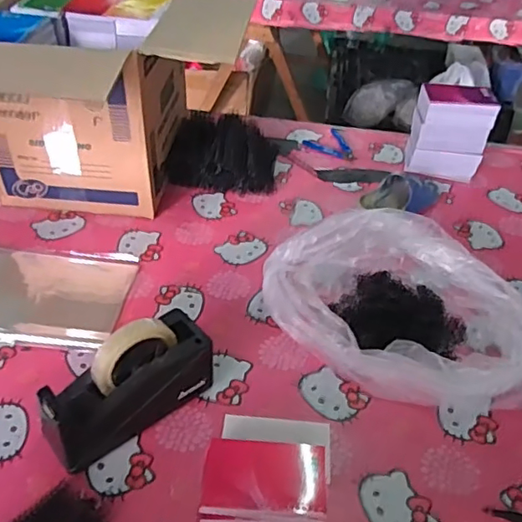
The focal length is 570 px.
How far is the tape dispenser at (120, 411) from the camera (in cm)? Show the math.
Edges: (46, 439), (209, 337)
True size across the line of sight ≈ 22.7 cm
Size in the image = √((209 − 46)² + (439 − 337)²) = 192 px
Depth = focal length × true size / size in the image = 570 × 22.7 / 192 = 67.4 cm
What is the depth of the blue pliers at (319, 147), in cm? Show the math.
Edges: (301, 141), (353, 156)
True size across the line of sight ≈ 11.5 cm
Size in the image = √((353 − 301)² + (156 − 141)²) = 54 px
Depth = focal length × true size / size in the image = 570 × 11.5 / 54 = 121.4 cm
